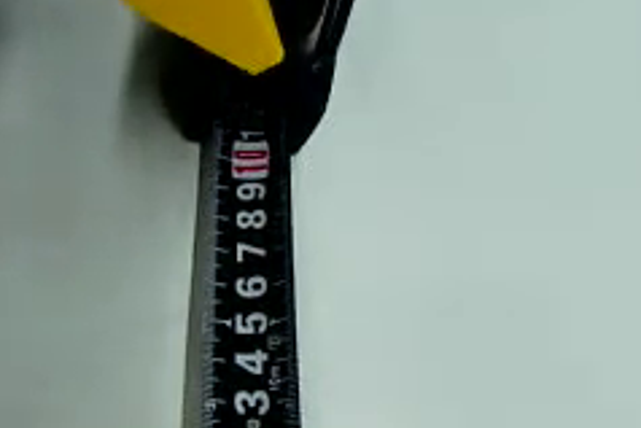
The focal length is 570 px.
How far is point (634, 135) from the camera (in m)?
0.215
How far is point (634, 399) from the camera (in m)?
0.151
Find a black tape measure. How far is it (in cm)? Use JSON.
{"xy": [251, 383], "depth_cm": 12.4}
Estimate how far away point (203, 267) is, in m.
0.146
